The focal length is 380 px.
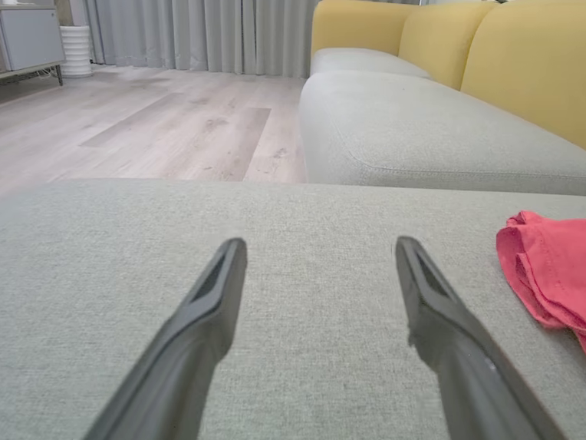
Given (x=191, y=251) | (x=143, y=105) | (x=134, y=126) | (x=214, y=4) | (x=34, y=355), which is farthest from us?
(x=214, y=4)

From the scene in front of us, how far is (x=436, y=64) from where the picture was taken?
1.804 metres

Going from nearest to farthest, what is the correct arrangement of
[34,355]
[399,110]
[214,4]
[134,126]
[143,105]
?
1. [34,355]
2. [399,110]
3. [134,126]
4. [143,105]
5. [214,4]

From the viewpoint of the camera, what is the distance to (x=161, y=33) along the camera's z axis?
11.249ft

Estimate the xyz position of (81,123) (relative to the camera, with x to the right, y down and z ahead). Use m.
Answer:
(-1.039, -0.477, 1.891)

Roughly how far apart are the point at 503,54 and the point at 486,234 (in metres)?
1.193

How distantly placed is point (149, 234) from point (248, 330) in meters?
0.145

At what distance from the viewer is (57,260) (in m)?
0.290

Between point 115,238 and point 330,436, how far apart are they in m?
0.235

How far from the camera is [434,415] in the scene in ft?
0.592

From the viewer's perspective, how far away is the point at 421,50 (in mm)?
2049

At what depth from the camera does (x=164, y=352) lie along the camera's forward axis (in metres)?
0.070

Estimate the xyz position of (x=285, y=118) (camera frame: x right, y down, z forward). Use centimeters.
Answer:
(-4.0, -58.9, 217.9)

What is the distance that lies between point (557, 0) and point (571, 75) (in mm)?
336

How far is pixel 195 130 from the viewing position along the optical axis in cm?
186.0

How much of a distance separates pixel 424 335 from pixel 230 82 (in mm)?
3297

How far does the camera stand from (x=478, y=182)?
0.619 meters

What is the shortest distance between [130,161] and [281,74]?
7.972ft

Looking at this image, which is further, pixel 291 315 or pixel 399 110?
pixel 399 110

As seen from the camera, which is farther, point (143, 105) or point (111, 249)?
point (143, 105)

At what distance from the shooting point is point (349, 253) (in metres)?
0.296

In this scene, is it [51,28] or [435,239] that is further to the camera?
[51,28]

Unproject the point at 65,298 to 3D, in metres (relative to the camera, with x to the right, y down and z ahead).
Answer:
(-0.149, 0.051, 0.252)
